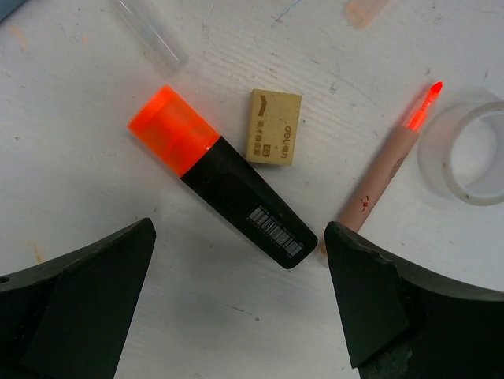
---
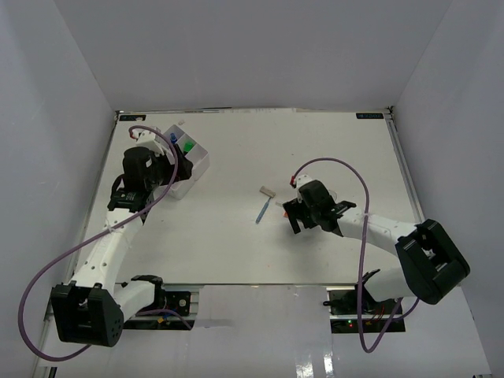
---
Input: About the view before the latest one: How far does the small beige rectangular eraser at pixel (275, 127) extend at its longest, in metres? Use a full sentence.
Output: End to end, the small beige rectangular eraser at pixel (275, 127) spans about 0.032 metres.
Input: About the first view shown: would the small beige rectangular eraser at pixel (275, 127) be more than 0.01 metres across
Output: Yes
